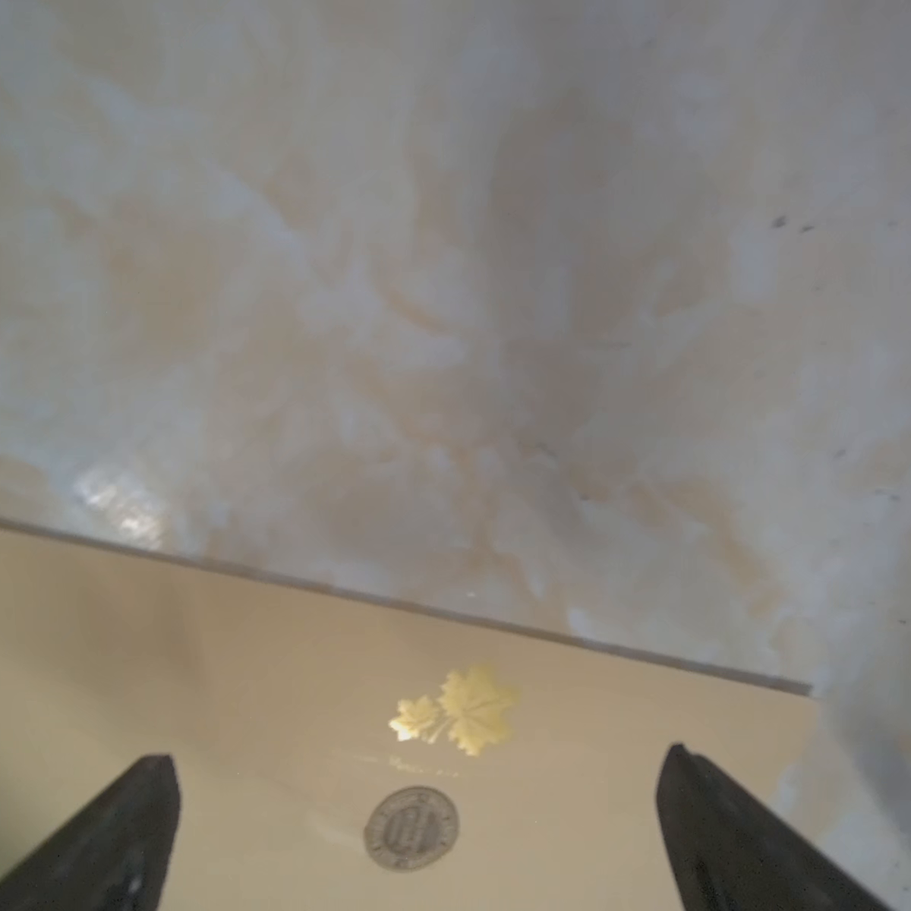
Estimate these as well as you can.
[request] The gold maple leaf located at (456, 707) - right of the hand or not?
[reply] yes
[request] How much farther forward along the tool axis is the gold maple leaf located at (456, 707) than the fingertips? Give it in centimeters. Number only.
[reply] 3.1
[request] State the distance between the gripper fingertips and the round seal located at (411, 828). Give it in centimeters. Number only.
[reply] 5.4
